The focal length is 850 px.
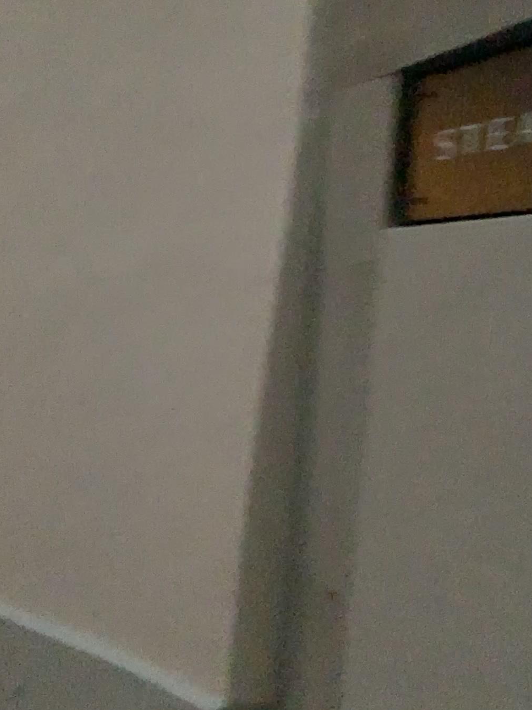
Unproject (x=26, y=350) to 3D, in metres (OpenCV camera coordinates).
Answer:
(-0.62, -0.01, 2.22)

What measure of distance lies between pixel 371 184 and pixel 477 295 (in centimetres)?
40

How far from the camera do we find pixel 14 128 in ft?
7.66

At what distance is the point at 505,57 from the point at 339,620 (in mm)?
1045

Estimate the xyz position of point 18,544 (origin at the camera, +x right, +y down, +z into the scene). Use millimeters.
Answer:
(-618, 473, 2186)

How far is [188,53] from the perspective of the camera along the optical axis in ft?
6.54

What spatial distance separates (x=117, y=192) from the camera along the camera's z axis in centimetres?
209

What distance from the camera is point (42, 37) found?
230 centimetres

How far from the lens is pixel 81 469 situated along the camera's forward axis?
2065 mm

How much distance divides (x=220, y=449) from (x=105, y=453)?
1.19 feet

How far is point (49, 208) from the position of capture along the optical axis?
2229mm

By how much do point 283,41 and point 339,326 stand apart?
0.65m

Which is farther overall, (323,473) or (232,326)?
(232,326)

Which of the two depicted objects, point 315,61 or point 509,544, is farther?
point 315,61

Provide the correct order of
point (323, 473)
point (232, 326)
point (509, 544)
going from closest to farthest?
point (509, 544) → point (323, 473) → point (232, 326)

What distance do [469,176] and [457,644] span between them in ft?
2.45

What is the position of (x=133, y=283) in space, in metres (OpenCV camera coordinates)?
(-0.32, -0.17, 2.03)

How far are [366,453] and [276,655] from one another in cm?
50

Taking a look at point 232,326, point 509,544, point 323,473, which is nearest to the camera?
point 509,544

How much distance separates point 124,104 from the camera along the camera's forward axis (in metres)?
2.11

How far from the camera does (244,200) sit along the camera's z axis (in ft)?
6.03

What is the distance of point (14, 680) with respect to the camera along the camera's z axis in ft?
6.93
